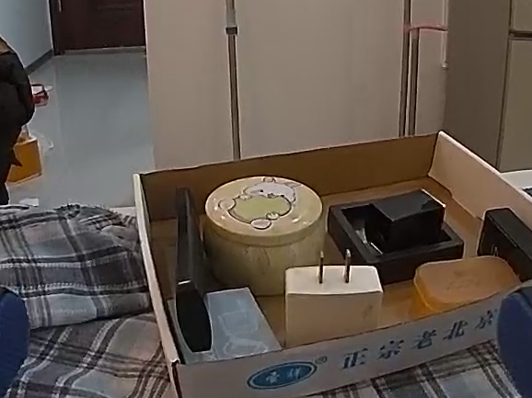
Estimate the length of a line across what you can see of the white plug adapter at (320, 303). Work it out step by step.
Actual size ≈ 4.7 cm
Edges: (285, 307), (383, 298)
Size in the image = sqrt((383 - 285)^2 + (307 - 298)^2) = 98 px
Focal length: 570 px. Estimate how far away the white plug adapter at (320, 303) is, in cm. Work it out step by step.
Depth = focal length * actual size / size in the image = 570 * 4.7 / 98 = 27.3 cm
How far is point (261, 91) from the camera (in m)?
1.765
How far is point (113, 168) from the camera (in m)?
2.291
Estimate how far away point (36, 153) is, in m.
2.206
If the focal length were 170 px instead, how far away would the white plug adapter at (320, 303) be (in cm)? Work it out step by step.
Depth = focal length * actual size / size in the image = 170 * 4.7 / 98 = 8.2 cm
